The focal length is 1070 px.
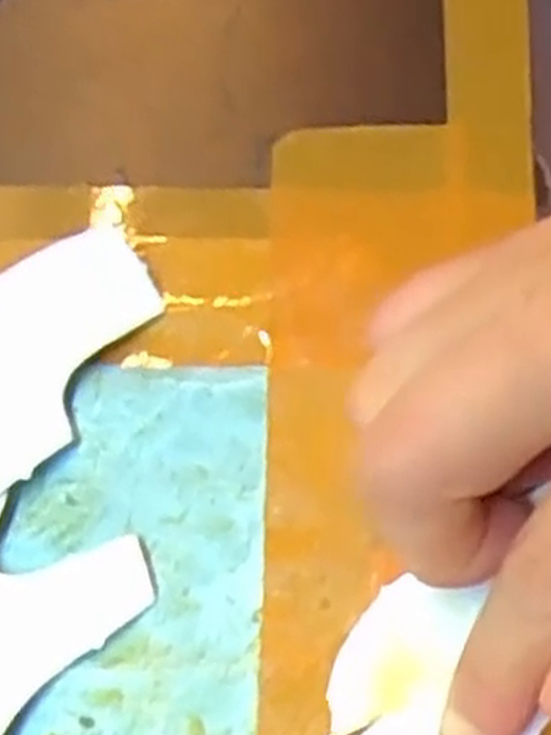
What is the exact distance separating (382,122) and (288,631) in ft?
0.37

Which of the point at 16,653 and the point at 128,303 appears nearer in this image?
the point at 16,653

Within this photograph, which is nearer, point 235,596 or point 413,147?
point 235,596

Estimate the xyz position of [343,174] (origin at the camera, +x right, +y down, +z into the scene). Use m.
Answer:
(0.015, -0.041, 0.234)

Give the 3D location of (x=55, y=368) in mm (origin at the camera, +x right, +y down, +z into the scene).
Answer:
(-43, 1, 216)

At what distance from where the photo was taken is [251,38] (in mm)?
256

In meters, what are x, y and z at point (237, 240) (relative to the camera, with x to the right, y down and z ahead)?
(-0.008, -0.026, 0.230)

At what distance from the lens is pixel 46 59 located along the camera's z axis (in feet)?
0.85

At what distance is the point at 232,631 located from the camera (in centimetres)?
19.6

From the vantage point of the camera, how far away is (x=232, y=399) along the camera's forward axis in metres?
0.21

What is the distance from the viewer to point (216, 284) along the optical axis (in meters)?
0.23

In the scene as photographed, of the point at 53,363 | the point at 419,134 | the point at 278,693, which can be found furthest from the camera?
the point at 419,134

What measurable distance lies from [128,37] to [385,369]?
0.12m

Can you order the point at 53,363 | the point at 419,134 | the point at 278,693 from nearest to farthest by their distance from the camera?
the point at 278,693 < the point at 53,363 < the point at 419,134

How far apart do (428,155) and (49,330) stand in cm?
8.8

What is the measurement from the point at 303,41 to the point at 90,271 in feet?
0.25

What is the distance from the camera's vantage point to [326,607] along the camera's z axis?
197mm

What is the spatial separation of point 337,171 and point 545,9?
992 millimetres

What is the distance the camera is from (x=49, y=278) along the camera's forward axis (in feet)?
0.72

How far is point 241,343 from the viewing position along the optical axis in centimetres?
22.0

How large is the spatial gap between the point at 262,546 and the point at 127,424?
37 millimetres

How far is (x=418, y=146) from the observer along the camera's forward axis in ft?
0.78
